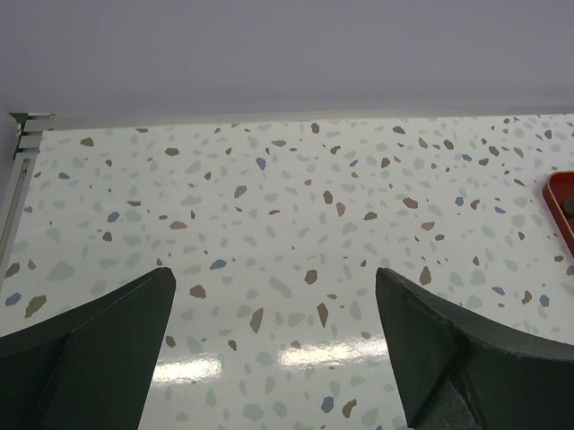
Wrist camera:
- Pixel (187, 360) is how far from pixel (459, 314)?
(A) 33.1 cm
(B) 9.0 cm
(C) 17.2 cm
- (A) 33.1 cm
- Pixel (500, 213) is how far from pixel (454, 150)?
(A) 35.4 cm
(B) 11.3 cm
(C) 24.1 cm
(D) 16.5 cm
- (B) 11.3 cm
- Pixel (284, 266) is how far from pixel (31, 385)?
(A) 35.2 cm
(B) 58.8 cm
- (A) 35.2 cm
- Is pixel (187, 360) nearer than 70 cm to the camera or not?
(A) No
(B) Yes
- (B) Yes
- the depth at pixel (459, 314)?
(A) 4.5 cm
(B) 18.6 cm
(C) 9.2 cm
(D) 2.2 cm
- (C) 9.2 cm
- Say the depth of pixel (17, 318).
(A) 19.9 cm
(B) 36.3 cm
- (B) 36.3 cm
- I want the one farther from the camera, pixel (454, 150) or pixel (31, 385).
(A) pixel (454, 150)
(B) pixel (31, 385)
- (A) pixel (454, 150)
